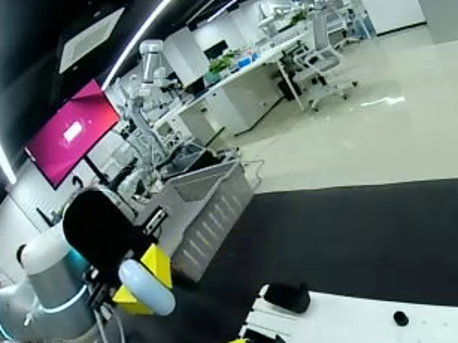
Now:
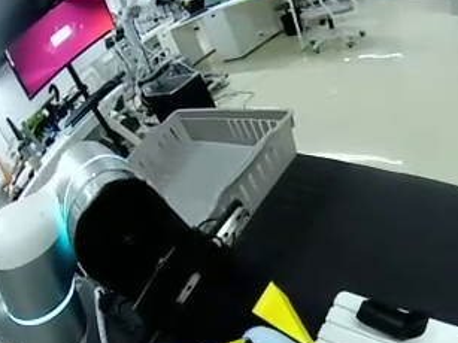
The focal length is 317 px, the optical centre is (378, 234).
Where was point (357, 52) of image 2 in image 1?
[357, 102]
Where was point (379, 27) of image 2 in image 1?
[372, 73]
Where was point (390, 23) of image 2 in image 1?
[381, 67]
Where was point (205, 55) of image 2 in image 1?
[216, 134]
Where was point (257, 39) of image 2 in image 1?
[261, 109]
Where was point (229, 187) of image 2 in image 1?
[192, 224]
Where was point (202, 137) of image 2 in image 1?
[193, 198]
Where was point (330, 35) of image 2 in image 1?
[325, 91]
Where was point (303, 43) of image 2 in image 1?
[302, 105]
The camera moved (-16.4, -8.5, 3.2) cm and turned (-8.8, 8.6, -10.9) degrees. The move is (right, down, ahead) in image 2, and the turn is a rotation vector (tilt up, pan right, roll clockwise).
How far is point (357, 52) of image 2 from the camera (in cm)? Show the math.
Match in image 1: (357, 102)
Lens distortion: too large to triangulate
Estimated depth ≈ 252.1 cm
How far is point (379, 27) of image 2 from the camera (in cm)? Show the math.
Match in image 1: (372, 73)
Lens distortion: too large to triangulate
Estimated depth ≈ 291.7 cm
